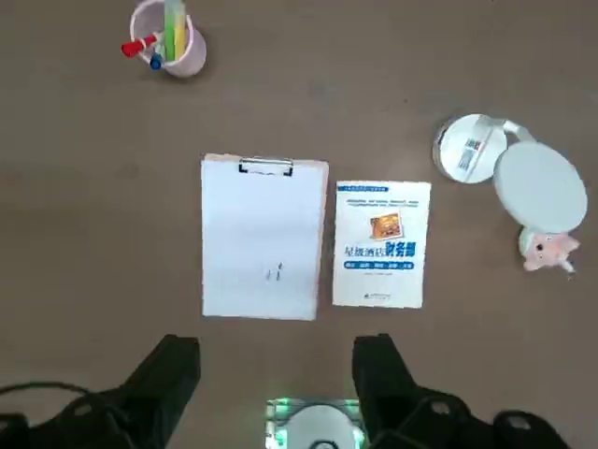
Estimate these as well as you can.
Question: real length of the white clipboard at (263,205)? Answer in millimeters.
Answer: 309 mm

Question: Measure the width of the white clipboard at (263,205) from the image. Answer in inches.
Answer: 8.7 in

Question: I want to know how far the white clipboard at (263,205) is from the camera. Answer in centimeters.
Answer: 65.9 cm

